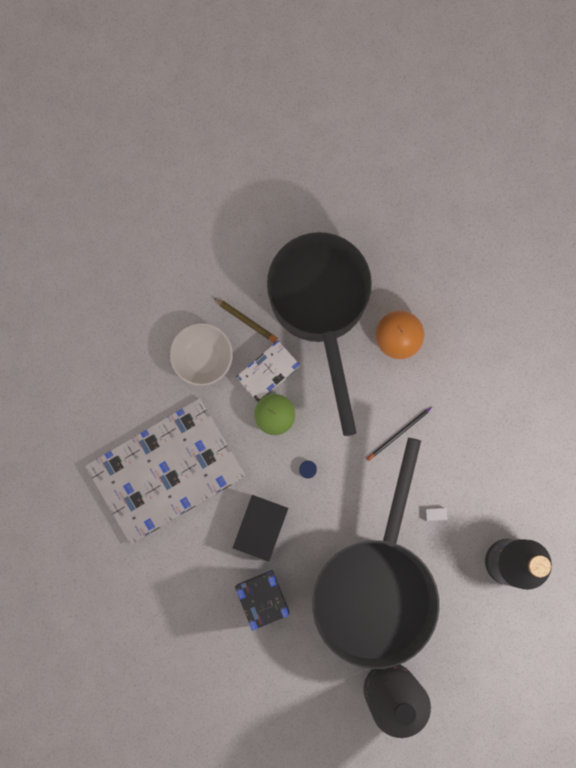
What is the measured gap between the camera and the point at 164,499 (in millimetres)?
2278

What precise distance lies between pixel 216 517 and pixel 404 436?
34.1 centimetres

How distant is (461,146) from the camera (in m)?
2.355

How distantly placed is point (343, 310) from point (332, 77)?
1.332 ft

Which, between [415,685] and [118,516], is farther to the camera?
[118,516]

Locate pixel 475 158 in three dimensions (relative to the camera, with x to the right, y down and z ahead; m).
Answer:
(0.319, -0.384, 2.352)

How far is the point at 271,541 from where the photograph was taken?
2.235m

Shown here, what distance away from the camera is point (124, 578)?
7.480 ft

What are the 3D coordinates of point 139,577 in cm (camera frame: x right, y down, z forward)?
(-24.5, 32.0, 228.0)

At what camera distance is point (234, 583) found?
7.475 feet

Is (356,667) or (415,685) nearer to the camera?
(415,685)

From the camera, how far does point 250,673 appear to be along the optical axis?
2.263 meters

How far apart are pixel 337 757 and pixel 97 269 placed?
2.961 feet

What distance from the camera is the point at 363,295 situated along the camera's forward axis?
91.50 inches

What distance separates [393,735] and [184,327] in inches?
29.80

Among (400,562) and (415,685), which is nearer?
(415,685)

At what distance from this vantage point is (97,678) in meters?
2.263
